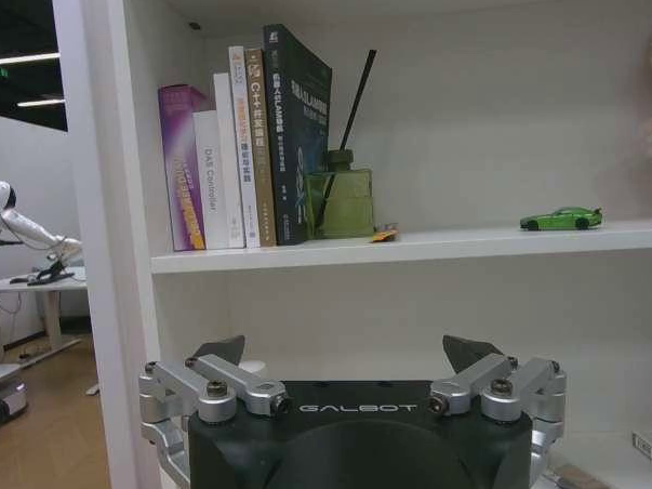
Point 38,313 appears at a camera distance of 3736 mm.
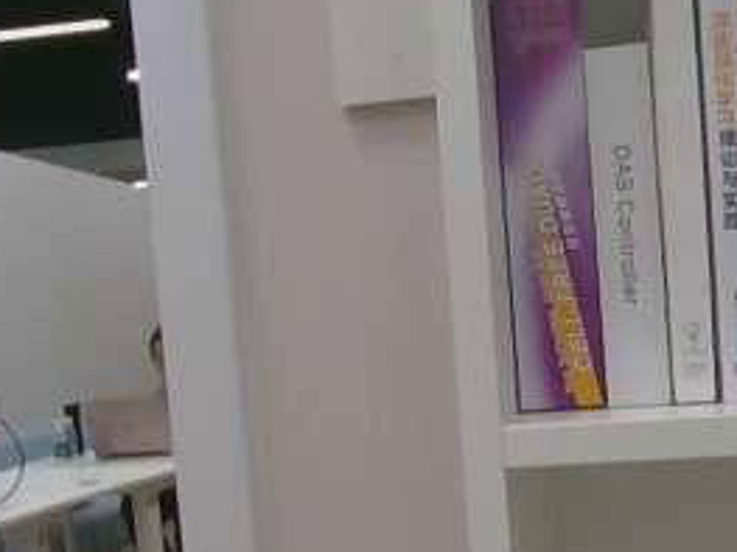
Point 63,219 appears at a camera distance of 5393 mm.
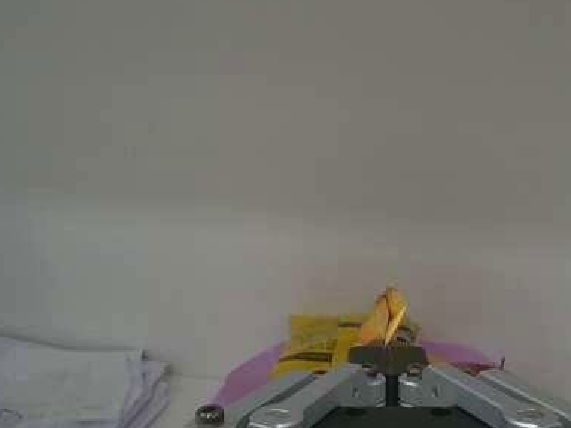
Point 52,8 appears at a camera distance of 453 mm.
